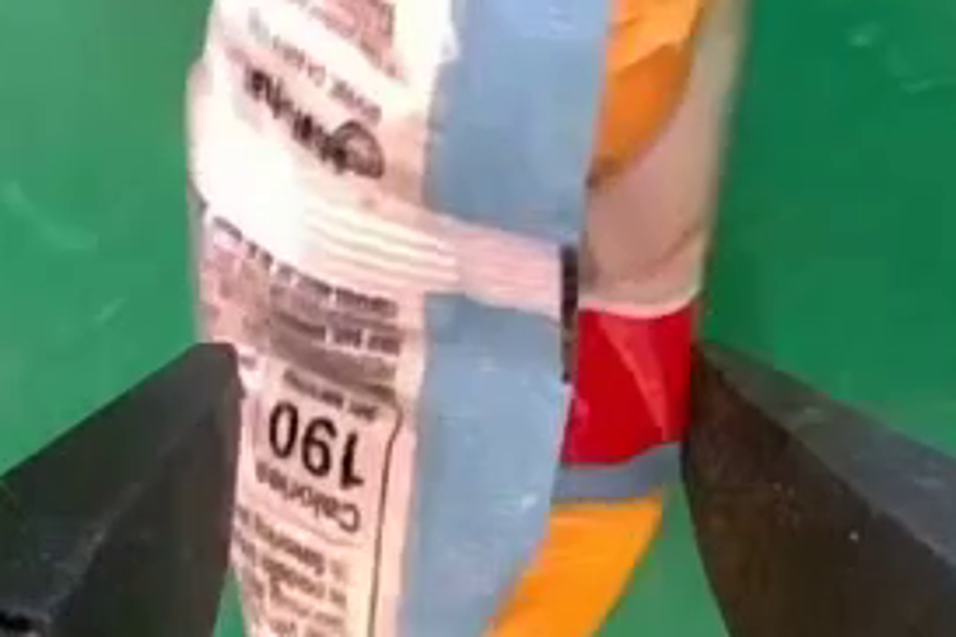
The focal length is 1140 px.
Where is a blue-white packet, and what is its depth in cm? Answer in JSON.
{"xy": [383, 187], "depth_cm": 9.6}
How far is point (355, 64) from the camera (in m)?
0.10
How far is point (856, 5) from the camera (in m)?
0.14
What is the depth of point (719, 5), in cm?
9.4
